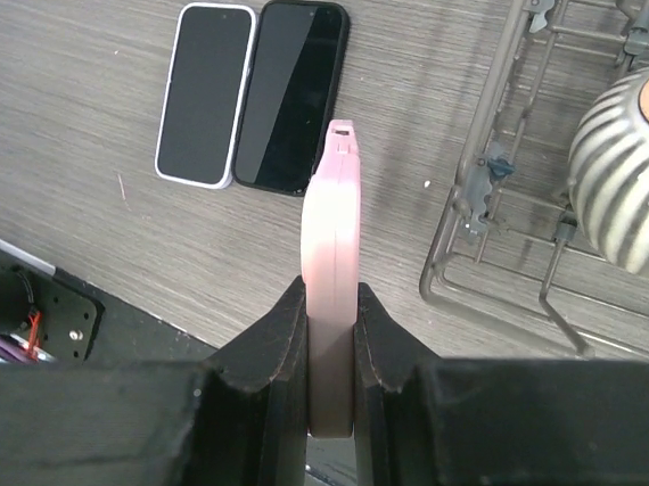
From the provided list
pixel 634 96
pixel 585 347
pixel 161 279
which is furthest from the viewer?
pixel 161 279

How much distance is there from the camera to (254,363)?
78mm

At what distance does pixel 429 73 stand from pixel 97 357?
0.39m

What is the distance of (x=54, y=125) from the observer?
1.441ft

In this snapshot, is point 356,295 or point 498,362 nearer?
point 498,362

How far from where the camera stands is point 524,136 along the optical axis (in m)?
0.30

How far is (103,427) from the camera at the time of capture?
1.22 inches

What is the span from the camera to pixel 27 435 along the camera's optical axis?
0.102ft

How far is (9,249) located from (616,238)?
530 millimetres

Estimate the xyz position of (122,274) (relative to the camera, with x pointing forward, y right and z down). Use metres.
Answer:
(0.418, -0.187, 0.029)

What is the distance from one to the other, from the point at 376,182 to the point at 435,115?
0.07m

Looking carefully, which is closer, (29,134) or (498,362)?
(498,362)

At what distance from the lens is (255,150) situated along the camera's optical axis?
35.7cm

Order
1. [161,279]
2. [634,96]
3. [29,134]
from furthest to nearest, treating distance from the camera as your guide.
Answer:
[29,134]
[161,279]
[634,96]

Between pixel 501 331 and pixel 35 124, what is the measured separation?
47.0 cm

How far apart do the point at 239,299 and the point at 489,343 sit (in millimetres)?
200

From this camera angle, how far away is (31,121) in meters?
0.45

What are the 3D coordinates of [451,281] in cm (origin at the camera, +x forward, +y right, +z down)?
(32.1, 9.2, 2.8)

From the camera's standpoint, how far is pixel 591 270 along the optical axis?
0.29 metres

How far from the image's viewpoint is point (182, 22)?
37.6 centimetres

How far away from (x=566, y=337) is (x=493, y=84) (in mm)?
211

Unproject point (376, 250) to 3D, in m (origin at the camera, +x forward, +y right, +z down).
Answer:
(0.338, 0.039, 0.006)
